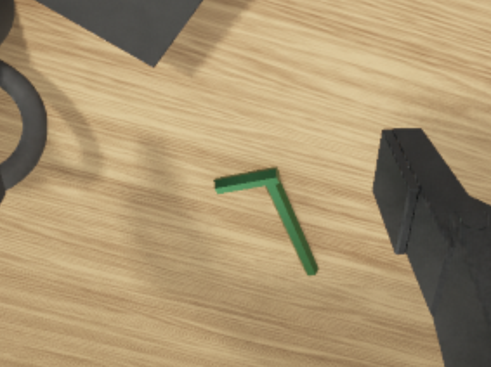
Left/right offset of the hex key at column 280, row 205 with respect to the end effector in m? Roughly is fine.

right 0.04

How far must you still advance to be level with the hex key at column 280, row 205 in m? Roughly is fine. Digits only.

0.11

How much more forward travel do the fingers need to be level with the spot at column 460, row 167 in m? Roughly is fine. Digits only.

0.10

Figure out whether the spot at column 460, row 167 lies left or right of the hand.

right

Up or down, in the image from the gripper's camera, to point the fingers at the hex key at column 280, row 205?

down

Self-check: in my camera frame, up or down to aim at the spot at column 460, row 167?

down

